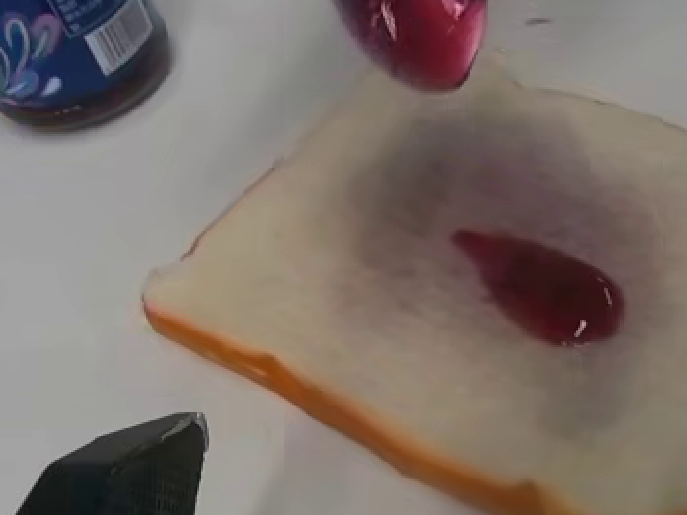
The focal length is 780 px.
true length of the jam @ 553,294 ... 0.033m.
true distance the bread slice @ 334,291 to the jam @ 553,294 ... 0.045m.
